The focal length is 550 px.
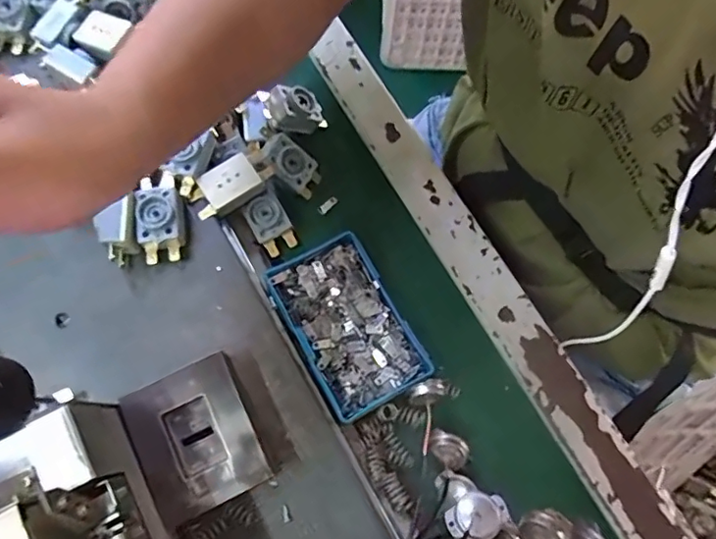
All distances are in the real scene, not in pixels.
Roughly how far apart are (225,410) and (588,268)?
267 mm

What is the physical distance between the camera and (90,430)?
30.8 cm

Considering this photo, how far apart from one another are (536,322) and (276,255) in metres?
0.193

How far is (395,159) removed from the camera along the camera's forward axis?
427 mm

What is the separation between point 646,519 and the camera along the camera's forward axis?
0.356 meters

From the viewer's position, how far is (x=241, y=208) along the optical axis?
39.1 cm

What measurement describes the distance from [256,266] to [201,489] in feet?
0.525

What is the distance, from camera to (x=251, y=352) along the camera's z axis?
355 millimetres

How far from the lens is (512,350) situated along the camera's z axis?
38.7 cm

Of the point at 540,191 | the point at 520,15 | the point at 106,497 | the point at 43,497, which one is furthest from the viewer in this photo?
the point at 540,191

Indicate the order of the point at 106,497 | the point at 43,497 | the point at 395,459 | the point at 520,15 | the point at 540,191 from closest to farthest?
the point at 43,497
the point at 106,497
the point at 520,15
the point at 395,459
the point at 540,191

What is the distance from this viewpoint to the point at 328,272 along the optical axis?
15.19 inches

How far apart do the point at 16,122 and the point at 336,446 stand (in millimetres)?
250

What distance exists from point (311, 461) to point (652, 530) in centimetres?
22.4

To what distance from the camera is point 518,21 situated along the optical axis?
0.318 metres

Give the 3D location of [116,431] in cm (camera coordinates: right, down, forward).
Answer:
(-14.0, 9.4, 31.5)

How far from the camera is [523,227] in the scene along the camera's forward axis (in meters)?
0.414

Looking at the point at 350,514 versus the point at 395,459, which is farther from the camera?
the point at 395,459

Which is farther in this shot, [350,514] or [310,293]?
[310,293]

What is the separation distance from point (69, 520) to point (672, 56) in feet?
1.095

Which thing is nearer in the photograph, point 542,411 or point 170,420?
point 170,420

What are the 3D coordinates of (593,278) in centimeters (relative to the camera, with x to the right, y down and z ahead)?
(16.7, 0.6, 39.4)

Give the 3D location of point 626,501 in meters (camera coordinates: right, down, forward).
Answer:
(0.174, 0.150, 0.359)
